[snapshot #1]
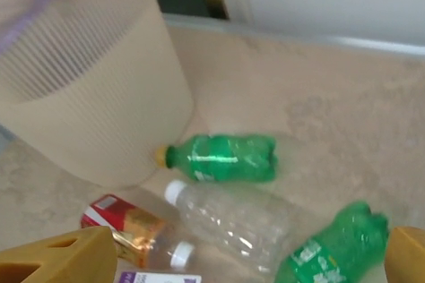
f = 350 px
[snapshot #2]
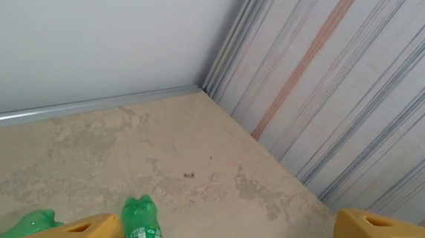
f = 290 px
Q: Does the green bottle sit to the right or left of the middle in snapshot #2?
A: Left
